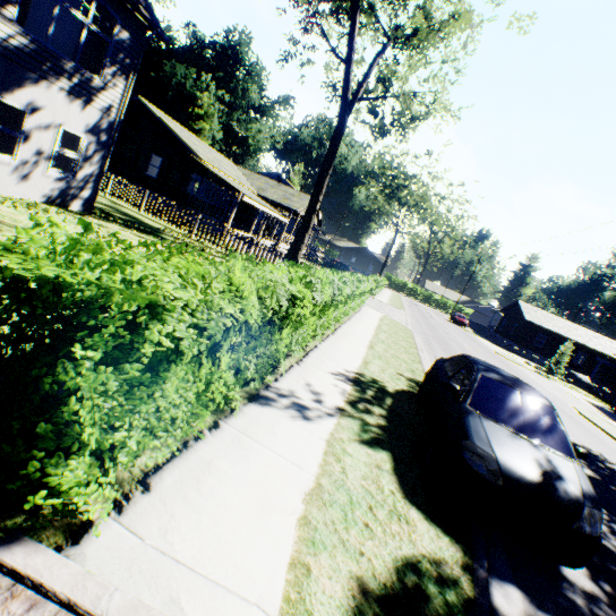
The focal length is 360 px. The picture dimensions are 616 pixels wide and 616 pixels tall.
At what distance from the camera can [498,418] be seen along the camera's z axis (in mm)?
5310

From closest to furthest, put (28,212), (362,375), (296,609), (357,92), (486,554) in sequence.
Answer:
1. (296,609)
2. (486,554)
3. (362,375)
4. (28,212)
5. (357,92)

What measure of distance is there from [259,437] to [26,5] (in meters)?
12.8

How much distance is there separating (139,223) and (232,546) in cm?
1655

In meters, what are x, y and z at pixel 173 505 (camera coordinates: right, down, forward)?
(-1.05, 1.54, 2.82)

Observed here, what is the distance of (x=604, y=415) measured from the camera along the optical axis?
2265 centimetres

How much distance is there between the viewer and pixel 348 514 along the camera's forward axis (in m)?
3.58

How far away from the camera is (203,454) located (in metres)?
3.50

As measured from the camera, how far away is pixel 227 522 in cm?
288

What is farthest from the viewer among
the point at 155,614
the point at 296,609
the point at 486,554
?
the point at 486,554

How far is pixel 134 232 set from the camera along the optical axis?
1374 centimetres

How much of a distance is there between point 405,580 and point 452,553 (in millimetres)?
891

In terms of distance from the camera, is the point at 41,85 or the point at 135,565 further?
the point at 41,85

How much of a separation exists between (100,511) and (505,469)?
4238 millimetres

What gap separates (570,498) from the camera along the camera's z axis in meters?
4.24

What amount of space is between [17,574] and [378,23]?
24.7 meters

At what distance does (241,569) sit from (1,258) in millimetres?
2448

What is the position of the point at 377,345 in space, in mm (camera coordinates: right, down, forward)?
(2359, 1292, 12352)

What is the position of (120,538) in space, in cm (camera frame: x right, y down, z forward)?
(-125, 154, 240)

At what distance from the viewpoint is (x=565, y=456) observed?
5.10 m

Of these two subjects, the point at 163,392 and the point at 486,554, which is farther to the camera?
the point at 486,554

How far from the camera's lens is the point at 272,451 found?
404cm

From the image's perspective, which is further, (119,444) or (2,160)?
(2,160)
